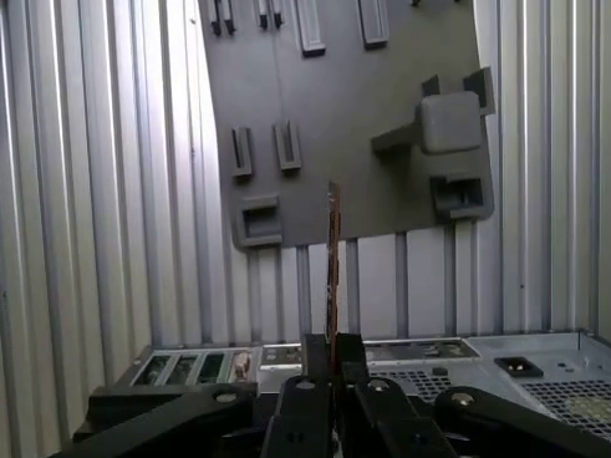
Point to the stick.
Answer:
(331, 253)

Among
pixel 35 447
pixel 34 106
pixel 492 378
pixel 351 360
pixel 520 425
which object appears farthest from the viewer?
pixel 35 447

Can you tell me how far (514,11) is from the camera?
38.1 cm

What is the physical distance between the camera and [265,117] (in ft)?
1.21

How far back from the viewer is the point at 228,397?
0.11 metres

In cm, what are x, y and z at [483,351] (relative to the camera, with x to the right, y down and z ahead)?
(13.6, 9.4, 38.1)

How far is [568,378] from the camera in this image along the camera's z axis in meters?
0.34

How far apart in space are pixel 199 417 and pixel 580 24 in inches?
16.47

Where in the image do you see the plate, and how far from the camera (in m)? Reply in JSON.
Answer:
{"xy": [391, 79], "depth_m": 0.373}

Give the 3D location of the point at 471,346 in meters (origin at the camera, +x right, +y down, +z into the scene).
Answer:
(0.125, 0.089, 0.376)

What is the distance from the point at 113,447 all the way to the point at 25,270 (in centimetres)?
34.4

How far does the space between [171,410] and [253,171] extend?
28.1 cm

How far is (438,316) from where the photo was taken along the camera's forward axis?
1.310 feet

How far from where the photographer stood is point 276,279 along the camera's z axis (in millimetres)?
390

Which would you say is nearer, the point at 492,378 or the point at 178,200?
the point at 492,378

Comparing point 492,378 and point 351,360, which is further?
point 492,378

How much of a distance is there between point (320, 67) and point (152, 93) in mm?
130

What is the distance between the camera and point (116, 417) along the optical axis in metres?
0.25

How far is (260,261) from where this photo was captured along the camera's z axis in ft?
1.27
